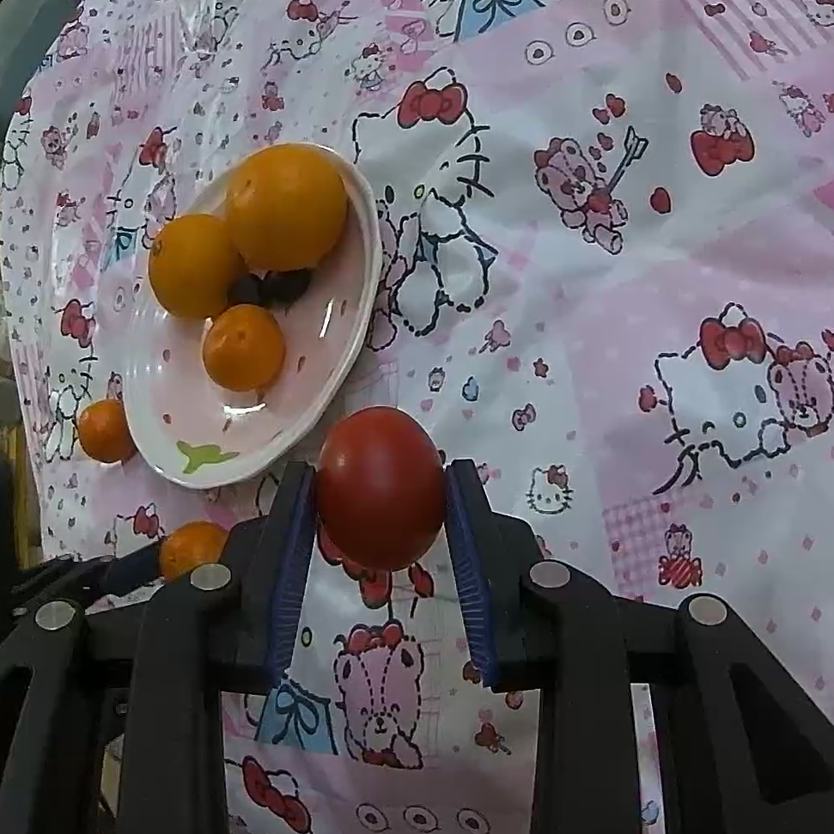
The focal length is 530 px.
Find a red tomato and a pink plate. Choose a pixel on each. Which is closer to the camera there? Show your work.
Red tomato: at (380, 478), depth ≈ 11.4 cm
Pink plate: at (203, 436), depth ≈ 28.2 cm
Compare the depths: 11.4 < 28.2
Closer to the camera: red tomato
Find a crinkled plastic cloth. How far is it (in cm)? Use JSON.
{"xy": [703, 87], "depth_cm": 17.0}
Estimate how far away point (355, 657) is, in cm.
19.2
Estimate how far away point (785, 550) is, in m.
0.119
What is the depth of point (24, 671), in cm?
5.2
